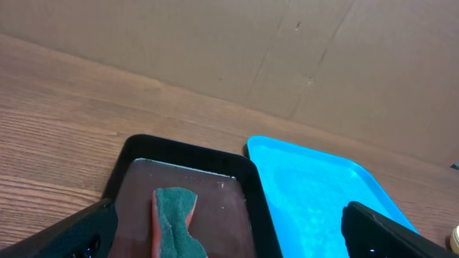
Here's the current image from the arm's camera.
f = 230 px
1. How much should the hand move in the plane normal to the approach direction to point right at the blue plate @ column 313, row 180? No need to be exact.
The gripper should go 16 cm right and 21 cm down.
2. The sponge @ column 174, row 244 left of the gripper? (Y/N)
Y.
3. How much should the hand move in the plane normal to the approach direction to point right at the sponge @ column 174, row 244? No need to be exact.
The sideways and vertical offset from the gripper's axis to the sponge @ column 174, row 244 is 5 cm left and 13 cm down.
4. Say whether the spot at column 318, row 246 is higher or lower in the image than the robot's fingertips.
The spot at column 318, row 246 is lower in the image.
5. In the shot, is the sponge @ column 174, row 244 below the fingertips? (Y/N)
Y.
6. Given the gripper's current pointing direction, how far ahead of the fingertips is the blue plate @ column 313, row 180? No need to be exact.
Around 28 cm forward.
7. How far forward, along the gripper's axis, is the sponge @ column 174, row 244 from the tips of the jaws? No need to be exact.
Approximately 8 cm.
